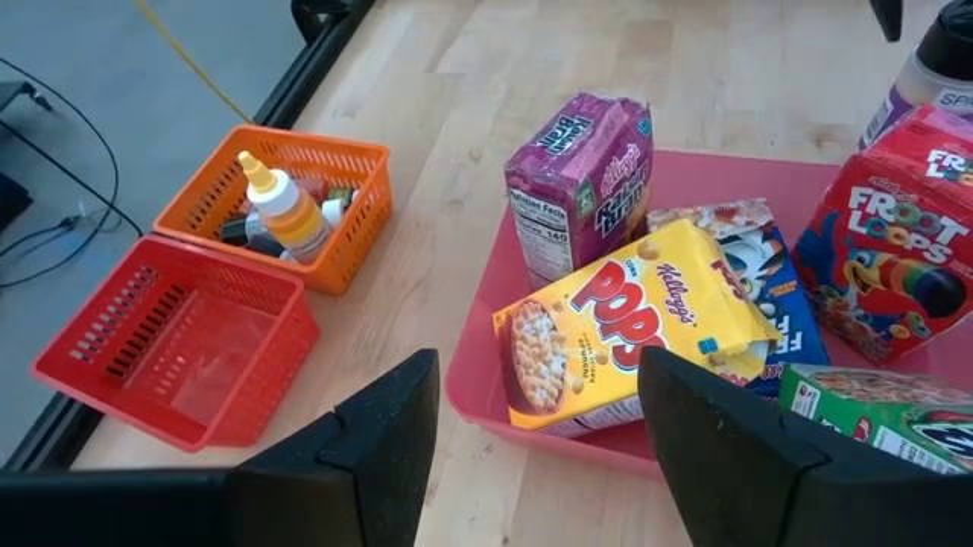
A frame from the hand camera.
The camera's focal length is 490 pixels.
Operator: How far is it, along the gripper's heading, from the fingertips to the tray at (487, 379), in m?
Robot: 0.15
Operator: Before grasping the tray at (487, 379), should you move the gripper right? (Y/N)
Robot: N
